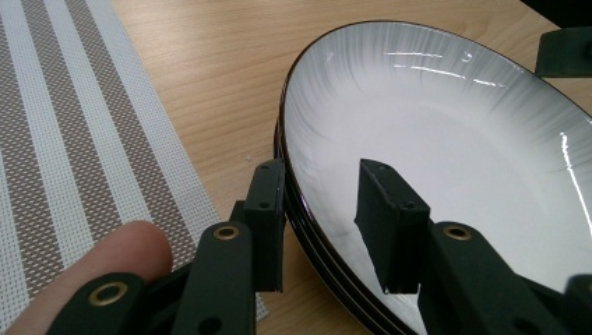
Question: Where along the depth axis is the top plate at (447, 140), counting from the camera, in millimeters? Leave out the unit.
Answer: 187

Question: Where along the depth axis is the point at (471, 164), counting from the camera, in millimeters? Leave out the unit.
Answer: 183

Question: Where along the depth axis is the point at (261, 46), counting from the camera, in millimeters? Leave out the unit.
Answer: 216

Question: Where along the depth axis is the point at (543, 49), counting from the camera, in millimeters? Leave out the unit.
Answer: 165

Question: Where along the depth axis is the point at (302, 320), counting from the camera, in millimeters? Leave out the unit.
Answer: 123

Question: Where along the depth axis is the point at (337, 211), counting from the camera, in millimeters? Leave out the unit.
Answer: 129

